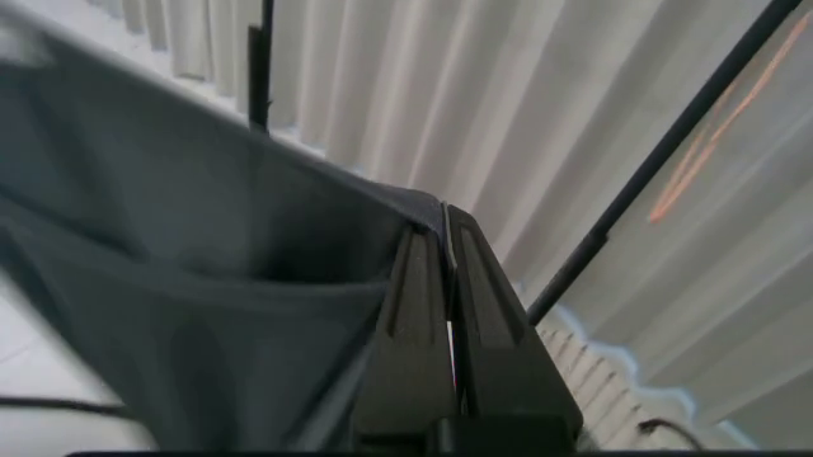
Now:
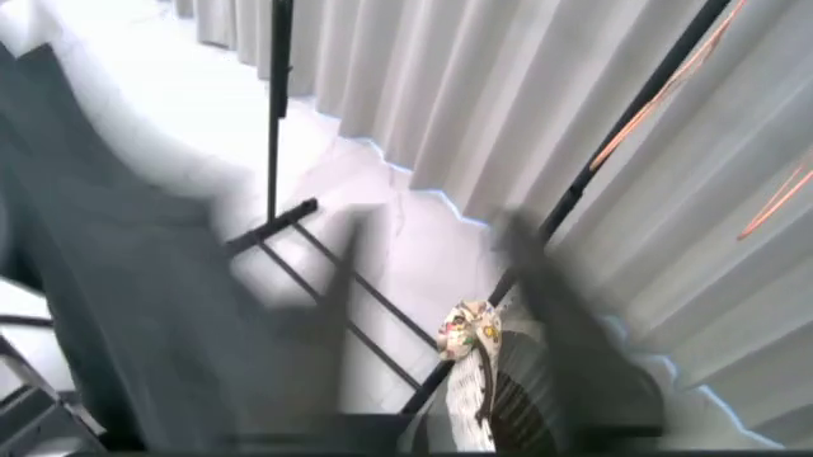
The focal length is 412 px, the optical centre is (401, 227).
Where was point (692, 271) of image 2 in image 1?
[707, 300]
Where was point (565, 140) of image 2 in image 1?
[565, 167]
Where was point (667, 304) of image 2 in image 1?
[681, 335]
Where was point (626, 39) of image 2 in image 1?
[626, 63]
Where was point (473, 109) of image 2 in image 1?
[465, 137]
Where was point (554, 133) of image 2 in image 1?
[552, 161]
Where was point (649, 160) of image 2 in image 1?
[656, 186]
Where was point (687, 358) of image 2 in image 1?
[705, 392]
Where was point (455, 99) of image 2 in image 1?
[446, 127]
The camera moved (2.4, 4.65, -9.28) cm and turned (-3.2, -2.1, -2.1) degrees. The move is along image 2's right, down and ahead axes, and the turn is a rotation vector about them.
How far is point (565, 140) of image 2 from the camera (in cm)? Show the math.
Same point in image 1: (565, 167)
Lens distortion: small
With the camera's turn undone = (565, 167) rotated by (3.2, 2.1, 2.1) degrees = (587, 149)
Disparity in x = 587 - 565 = 22 px
Pixels from centre = 587 - 401 = 186 px
Depth = (focal length * move right - pixels from centre * move ahead) / disparity = (412 * 2.4 - 186 * (-9.28)) / 22 = (988.8 - (-1726.08)) / 22 = 2714.88 / 22 = 123.4 cm
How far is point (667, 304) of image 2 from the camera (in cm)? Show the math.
Same point in image 1: (681, 335)
Lens distortion: small
With the camera's turn undone = (681, 335) rotated by (3.2, 2.1, 2.1) degrees = (696, 324)
Disparity in x = 696 - 667 = 29 px
Pixels from centre = 696 - 401 = 295 px
Depth = (focal length * move right - pixels from centre * move ahead) / disparity = (412 * 2.4 - 295 * (-9.28)) / 29 = (988.8 - (-2737.6)) / 29 = 3726.4 / 29 = 128.5 cm
